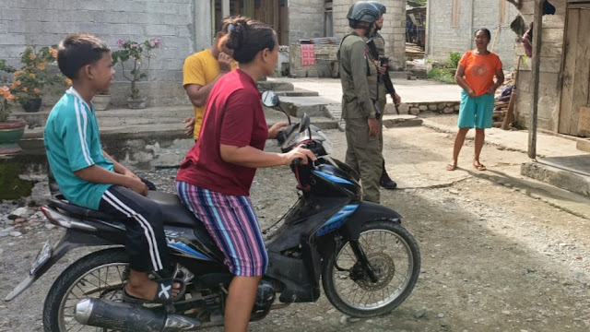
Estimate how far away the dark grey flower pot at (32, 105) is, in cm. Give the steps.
Edges: (20, 104), (41, 104)
True span: about 29.2 cm
Span in the image = 41 - 20 = 21 px
Focal length: about 580 px
Distance = focal length * true span / span in the image = 580 * 29.2 / 21 = 806.5 cm
